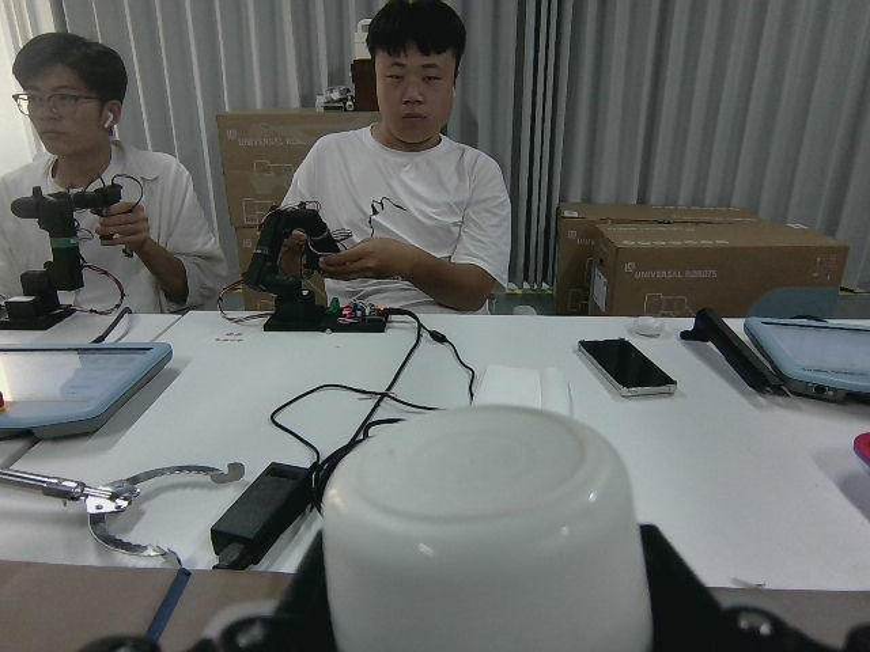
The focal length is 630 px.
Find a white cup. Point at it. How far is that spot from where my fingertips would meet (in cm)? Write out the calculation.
Where the fingertips would meet: at (484, 553), depth ~ 16.0 cm
White cup: at (481, 523), depth ~ 10.1 cm
Ahead = object depth - fingertip depth = 10.1 - 16.0 = -5.9 cm
Right of the fingertips ~ -0.5 cm
Down from the fingertips ~ -2.6 cm
Straight-line distance = sqrt(ahead**2 + right**2 + down**2) = sqrt((-5.9)**2 + (-0.5)**2 + (-2.6)**2) = 6.5 cm
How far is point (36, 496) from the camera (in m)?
0.629
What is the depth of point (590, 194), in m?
3.230
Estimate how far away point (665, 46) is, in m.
2.957
